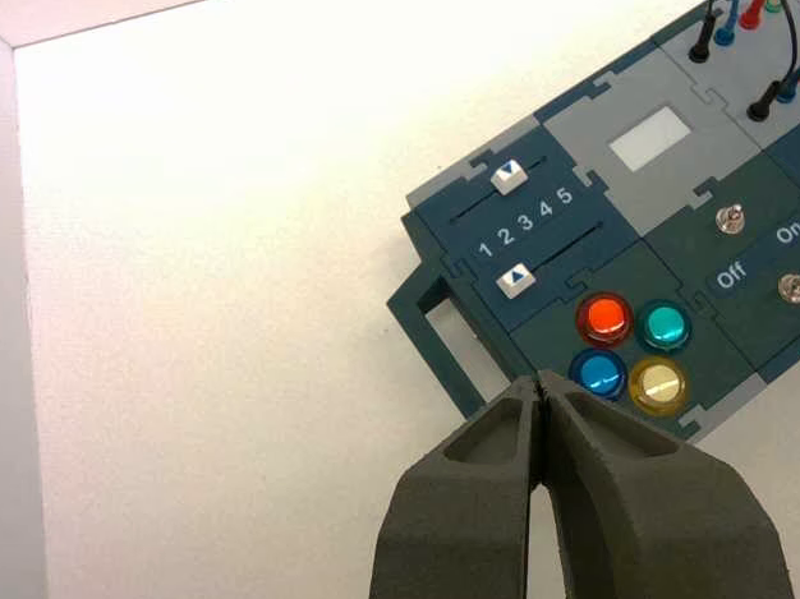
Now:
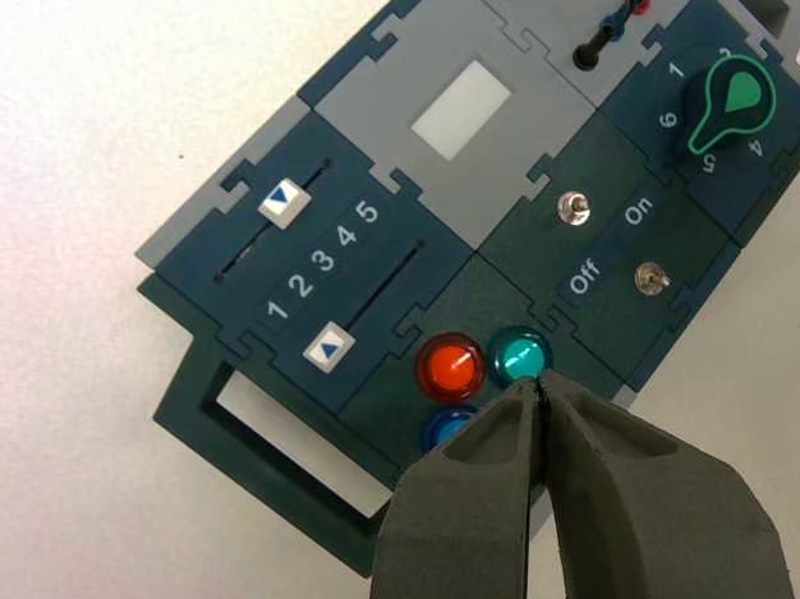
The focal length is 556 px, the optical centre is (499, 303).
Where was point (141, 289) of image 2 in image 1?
[403, 218]
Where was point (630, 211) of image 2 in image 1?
[782, 231]
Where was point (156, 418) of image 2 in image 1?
[388, 303]
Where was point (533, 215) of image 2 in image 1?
[694, 220]
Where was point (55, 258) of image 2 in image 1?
[344, 219]
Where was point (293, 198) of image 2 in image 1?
[516, 172]
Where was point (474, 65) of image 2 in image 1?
[665, 109]
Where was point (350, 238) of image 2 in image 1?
[548, 211]
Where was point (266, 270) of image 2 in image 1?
[485, 221]
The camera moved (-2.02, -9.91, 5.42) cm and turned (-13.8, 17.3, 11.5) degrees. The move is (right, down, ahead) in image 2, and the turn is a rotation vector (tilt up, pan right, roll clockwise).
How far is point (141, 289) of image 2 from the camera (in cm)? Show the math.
Same point in image 1: (403, 218)
Lens distortion: small
With the camera's turn undone = (403, 218) rotated by (13.8, -17.3, -11.5) degrees = (167, 98)
Parallax in y = 98 − 289 = -191 px
Pixels from centre = 98 − 303 = -205 px
Depth = (focal length × move down − pixels from centre × move ahead) ÷ parallax = (556 × (-9.91) − (-205) × 5.42) ÷ (-191) = (-5509.96 − (-1111.1)) ÷ (-191) = -4398.86 ÷ (-191) = 23.0 cm
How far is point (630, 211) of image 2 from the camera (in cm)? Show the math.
Same point in image 1: (782, 231)
Lens distortion: small
With the camera's turn undone = (782, 231) rotated by (13.8, -17.3, -11.5) degrees = (574, 63)
Parallax in y = 63 − 211 = -148 px
Pixels from centre = 63 − 303 = -240 px
Depth = (focal length × move down − pixels from centre × move ahead) ÷ parallax = (556 × (-9.91) − (-240) × 5.42) ÷ (-148) = (-5509.96 − (-1300.8)) ÷ (-148) = -4209.16 ÷ (-148) = 28.4 cm
